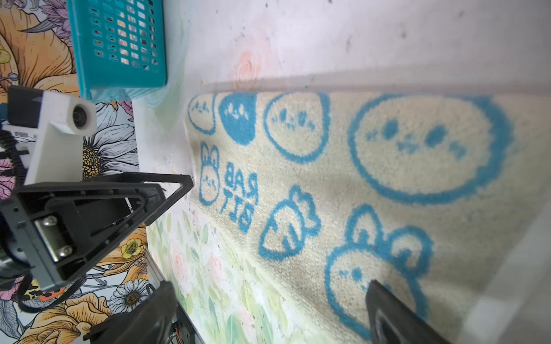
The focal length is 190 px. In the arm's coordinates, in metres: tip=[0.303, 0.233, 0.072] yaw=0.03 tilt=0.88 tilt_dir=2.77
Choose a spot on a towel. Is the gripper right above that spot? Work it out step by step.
Towel: pixel (354, 189)
Where the gripper would land: (317, 259)
Gap right in the picture ≈ 0.020 m
Gap up in the picture ≈ 0.045 m
Picture right, in the arm's axes = (cos(yaw), sin(yaw)) = (cos(0.03), sin(0.03)) = (1.000, 0.030)
Picture up, in the arm's axes = (-sin(yaw), cos(yaw)) = (-0.030, 1.000)
Move = gap right * picture right + gap up * picture up = 0.020 * (1.000, 0.030) + 0.045 * (-0.030, 1.000) = (0.019, 0.046) m
New position = tip + move = (0.303, 0.233) + (0.019, 0.046) = (0.322, 0.279) m
Distance to move = sqrt(0.019^2 + 0.046^2) = 0.050 m
Lined up (within 0.02 m)? 0.050 >= 0.02, so no
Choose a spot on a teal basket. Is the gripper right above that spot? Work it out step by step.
Teal basket: pixel (117, 30)
Where the gripper would land: (317, 259)
Gap right in the picture ≈ -0.278 m
Gap up in the picture ≈ 0.209 m
Picture right, in the arm's axes = (cos(yaw), sin(yaw)) = (cos(0.03), sin(0.03)) = (1.000, 0.030)
Picture up, in the arm's axes = (-sin(yaw), cos(yaw)) = (-0.030, 1.000)
Move = gap right * picture right + gap up * picture up = -0.278 * (1.000, 0.030) + 0.209 * (-0.030, 1.000) = (-0.284, 0.201) m
New position = tip + move = (0.303, 0.233) + (-0.284, 0.201) = (0.019, 0.434) m
Distance to move = sqrt((-0.284)^2 + 0.201^2) = 0.348 m
Lined up (within 0.02 m)? 0.348 >= 0.02, so no
